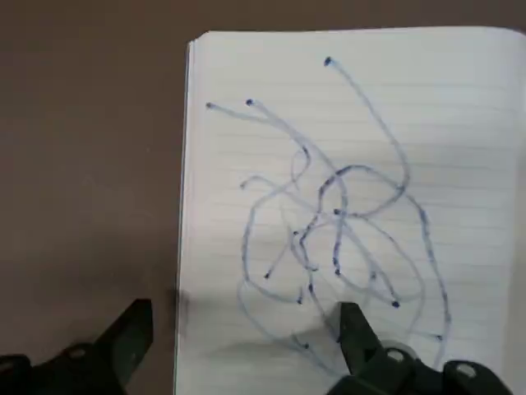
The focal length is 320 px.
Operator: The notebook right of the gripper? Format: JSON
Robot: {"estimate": true}
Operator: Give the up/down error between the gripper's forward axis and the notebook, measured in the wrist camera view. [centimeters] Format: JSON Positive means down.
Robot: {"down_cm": -7.2}
